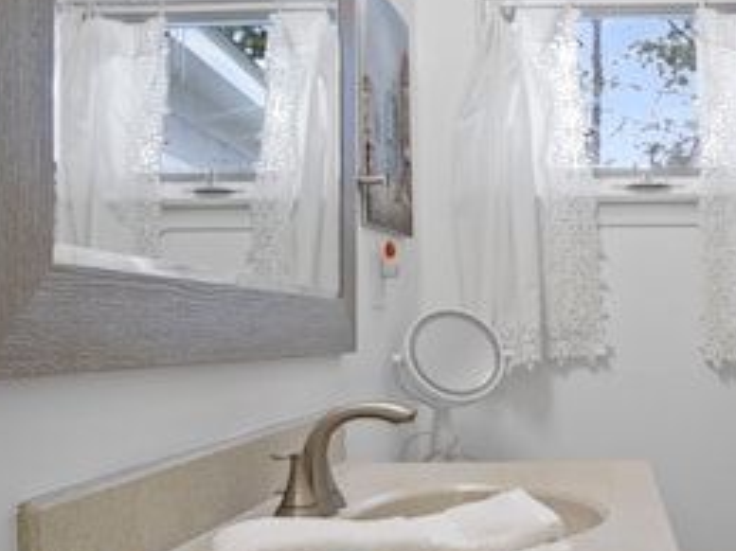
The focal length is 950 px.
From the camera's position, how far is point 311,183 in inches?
64.0

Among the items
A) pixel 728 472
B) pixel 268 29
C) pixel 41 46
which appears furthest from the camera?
pixel 728 472

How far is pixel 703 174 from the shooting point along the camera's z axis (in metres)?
2.41

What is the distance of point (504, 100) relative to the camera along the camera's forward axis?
2549mm

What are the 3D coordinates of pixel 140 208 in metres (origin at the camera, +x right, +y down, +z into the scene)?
(-0.24, -0.07, 1.12)

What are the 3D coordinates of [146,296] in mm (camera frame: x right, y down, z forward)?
(-225, 25, 1067)

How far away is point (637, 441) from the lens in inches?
97.0

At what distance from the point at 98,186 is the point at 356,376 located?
3.44 feet

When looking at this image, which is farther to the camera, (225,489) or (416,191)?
(416,191)

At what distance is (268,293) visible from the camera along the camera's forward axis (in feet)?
4.65

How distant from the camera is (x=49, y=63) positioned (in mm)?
936

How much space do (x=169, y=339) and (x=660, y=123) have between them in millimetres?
1845

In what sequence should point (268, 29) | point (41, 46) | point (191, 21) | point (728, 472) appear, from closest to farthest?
point (41, 46)
point (191, 21)
point (268, 29)
point (728, 472)

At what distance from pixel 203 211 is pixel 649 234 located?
1.56 metres

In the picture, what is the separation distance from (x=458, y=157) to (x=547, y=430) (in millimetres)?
777

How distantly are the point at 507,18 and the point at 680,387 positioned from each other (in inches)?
44.4

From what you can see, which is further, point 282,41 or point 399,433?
point 399,433

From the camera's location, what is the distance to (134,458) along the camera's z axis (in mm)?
1110

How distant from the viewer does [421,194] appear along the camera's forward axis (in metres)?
2.64

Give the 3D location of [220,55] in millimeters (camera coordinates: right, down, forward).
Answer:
(-180, -282, 1309)

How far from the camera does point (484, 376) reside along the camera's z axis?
224 cm

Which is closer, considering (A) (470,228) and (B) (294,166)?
(B) (294,166)

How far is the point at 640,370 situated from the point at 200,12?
5.37ft
